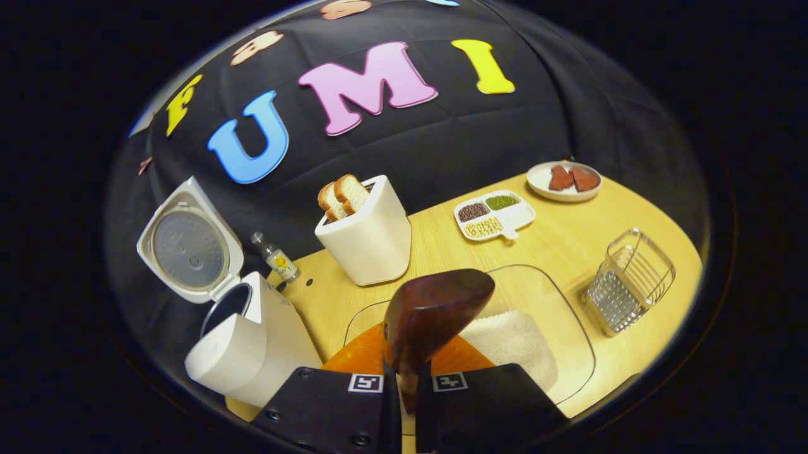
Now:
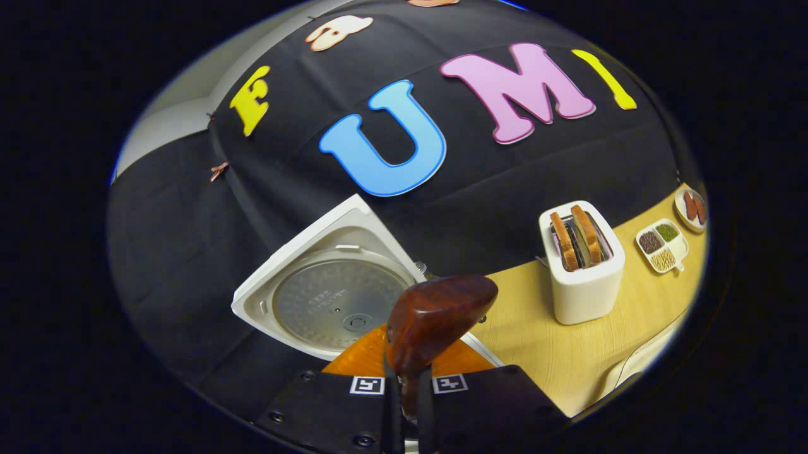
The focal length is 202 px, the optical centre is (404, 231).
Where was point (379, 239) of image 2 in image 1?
[197, 200]
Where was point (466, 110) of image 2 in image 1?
[306, 111]
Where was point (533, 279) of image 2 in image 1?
hidden
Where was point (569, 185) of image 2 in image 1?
[396, 166]
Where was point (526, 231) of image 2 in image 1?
hidden
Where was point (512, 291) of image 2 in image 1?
[335, 257]
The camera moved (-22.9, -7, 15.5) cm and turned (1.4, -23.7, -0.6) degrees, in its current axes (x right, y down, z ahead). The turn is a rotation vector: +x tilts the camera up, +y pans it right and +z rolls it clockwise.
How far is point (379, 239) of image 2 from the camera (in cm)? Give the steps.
Match in image 1: (197, 200)
Lens distortion: too large to triangulate
Depth ~ 19.8 cm
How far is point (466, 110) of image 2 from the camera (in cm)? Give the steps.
Match in image 1: (306, 111)
Lens distortion: too large to triangulate
Depth ~ 38.5 cm
